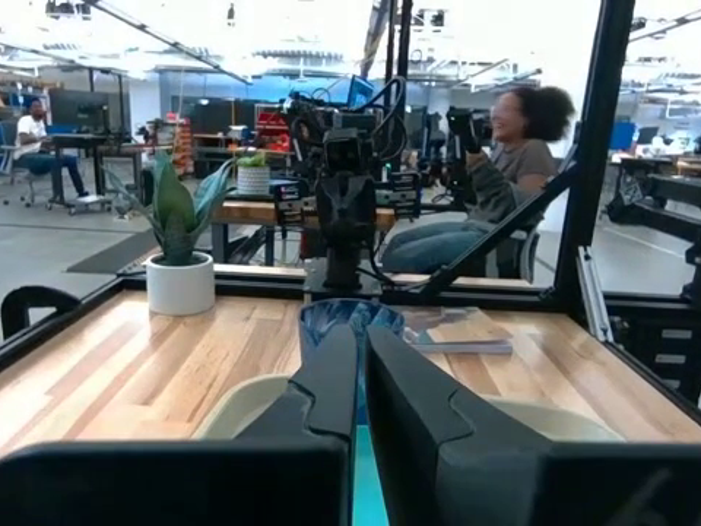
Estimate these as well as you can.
Query: From the camera, how far is the spot at pixel column 97, row 89? I need it in centimetres.
Result: 488.8 centimeters
Query: If I'm looking through this camera, how far away is the spot at pixel column 546, row 393? I need it in centimetres.
Result: 51.6 centimeters
Query: How far off is the spot at pixel column 697, row 323 from whoever took this picture? I need it in centimetres.
Result: 76.4 centimeters
Query: Depth reading at the spot at pixel column 0, row 113? I need it in centimetres.
Result: 468.5 centimeters
Query: Depth of the spot at pixel column 165, row 126 from the viewer? I need it in centimetres.
Result: 479.2 centimeters
